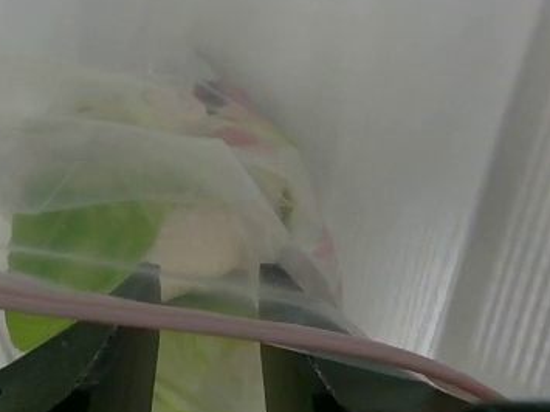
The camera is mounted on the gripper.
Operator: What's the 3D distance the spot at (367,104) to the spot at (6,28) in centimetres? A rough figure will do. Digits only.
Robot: 22
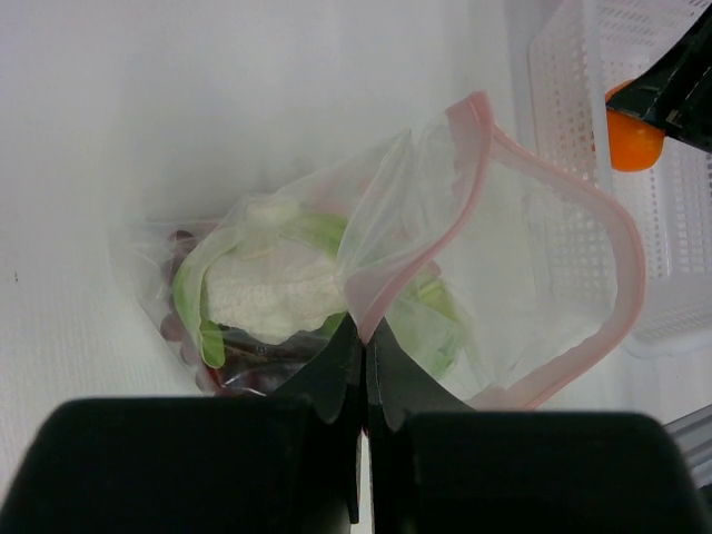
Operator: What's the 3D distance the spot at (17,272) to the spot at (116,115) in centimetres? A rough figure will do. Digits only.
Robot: 12
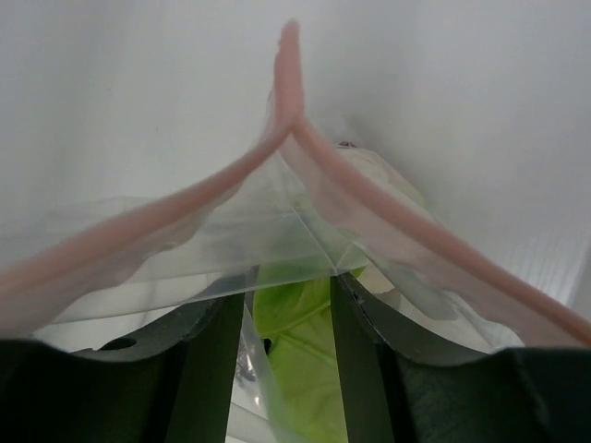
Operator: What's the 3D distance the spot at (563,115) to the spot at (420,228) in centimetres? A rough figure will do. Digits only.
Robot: 12
